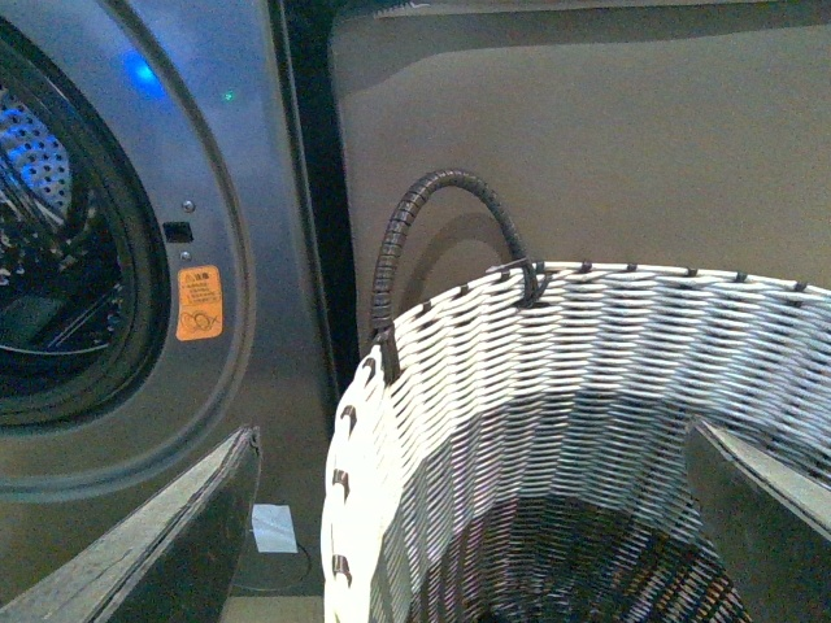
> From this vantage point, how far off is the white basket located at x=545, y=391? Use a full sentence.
Looking through the camera, the white basket located at x=545, y=391 is about 43.8cm away.
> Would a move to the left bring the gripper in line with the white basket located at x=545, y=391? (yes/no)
No
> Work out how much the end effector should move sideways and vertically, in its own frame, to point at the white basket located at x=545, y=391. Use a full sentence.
The sideways and vertical offset from the gripper's axis to the white basket located at x=545, y=391 is 10.1cm right and 20.3cm down.
